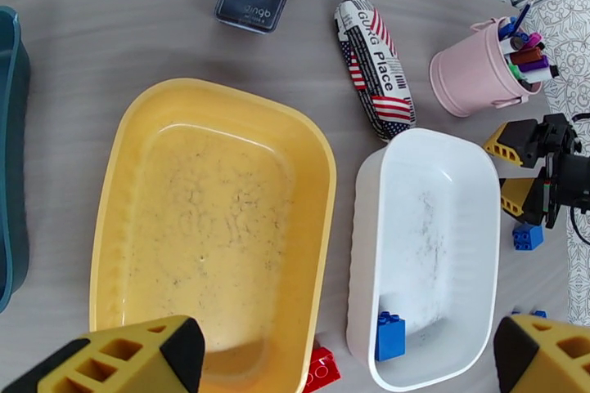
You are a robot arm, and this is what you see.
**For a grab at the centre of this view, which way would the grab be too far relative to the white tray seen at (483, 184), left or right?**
left

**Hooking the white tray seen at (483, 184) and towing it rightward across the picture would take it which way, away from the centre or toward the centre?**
away from the centre

